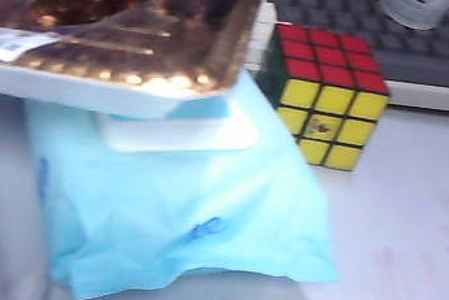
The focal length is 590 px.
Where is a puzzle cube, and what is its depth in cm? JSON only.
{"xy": [322, 81], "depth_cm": 30.8}
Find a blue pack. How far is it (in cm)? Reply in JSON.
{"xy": [138, 220], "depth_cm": 21.9}
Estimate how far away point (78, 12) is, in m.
0.303
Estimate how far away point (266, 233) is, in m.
0.244
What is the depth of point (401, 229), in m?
0.312
